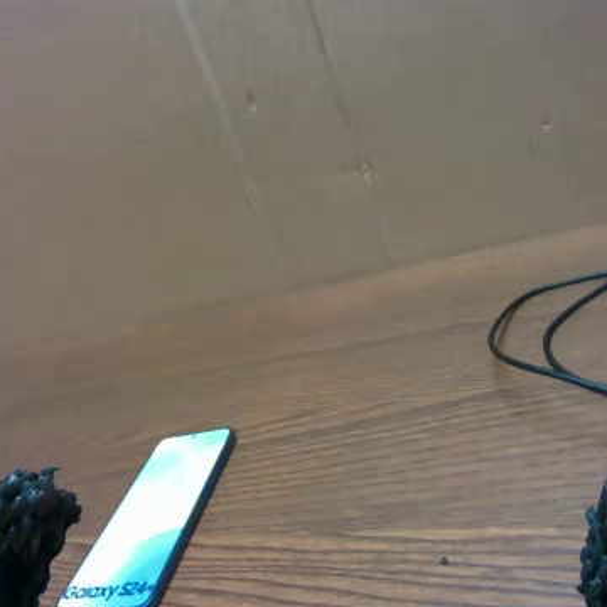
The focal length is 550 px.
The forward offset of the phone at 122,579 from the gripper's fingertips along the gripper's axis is 16.7cm.
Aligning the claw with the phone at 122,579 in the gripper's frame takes 13.4cm left and 23.1cm down.
